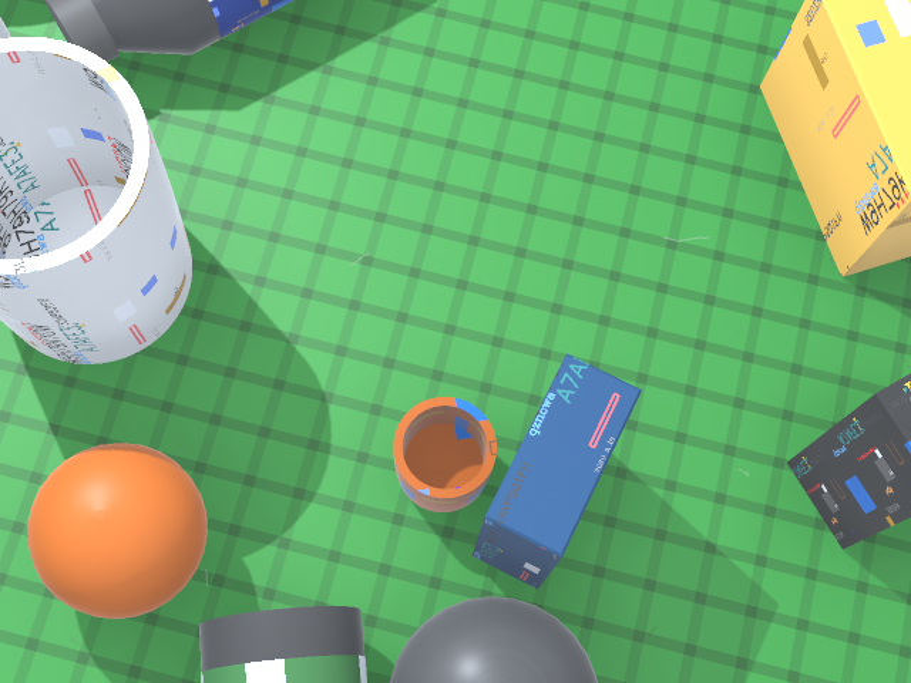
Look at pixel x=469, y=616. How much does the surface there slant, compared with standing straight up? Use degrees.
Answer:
35
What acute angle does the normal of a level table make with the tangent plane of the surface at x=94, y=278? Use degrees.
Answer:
1
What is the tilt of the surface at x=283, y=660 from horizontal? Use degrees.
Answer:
5
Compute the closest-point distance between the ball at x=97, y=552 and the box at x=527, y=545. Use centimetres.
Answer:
8.8
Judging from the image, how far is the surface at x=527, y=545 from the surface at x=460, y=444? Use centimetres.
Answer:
7.8
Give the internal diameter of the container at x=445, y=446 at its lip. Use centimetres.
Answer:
2.8
